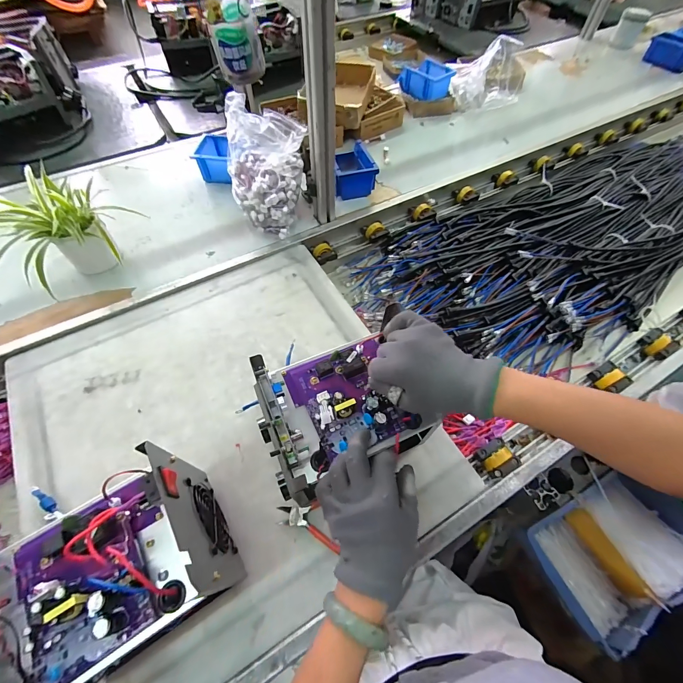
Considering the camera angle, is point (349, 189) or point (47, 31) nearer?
point (349, 189)

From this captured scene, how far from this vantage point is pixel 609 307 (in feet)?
2.31

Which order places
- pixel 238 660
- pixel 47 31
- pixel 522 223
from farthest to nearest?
pixel 47 31, pixel 522 223, pixel 238 660

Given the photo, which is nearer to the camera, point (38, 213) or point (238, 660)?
point (238, 660)

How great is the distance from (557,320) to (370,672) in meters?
0.66

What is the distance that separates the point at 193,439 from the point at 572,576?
2.073ft

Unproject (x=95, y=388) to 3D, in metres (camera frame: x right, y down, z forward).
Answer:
(-0.432, 0.083, 0.589)

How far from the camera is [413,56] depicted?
1.40m

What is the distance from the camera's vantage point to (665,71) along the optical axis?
1201 mm

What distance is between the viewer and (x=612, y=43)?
4.291 ft

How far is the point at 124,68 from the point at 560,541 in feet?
5.93

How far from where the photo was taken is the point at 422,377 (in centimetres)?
33.2

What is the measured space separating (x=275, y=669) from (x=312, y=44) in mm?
840

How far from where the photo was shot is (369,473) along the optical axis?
34.9cm

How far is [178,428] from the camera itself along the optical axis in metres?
0.55

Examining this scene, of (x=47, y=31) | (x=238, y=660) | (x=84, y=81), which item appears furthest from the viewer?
(x=84, y=81)

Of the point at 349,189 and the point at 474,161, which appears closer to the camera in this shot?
the point at 349,189

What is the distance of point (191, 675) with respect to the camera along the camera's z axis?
0.40 metres

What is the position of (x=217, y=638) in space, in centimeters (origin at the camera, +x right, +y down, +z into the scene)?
(-15.2, 36.5, 41.3)

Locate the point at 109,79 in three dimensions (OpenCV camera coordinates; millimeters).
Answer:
(-775, -874, 1119)

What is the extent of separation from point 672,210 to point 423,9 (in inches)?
53.19

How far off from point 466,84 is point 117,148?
103.7 centimetres

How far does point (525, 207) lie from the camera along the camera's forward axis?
0.88 meters
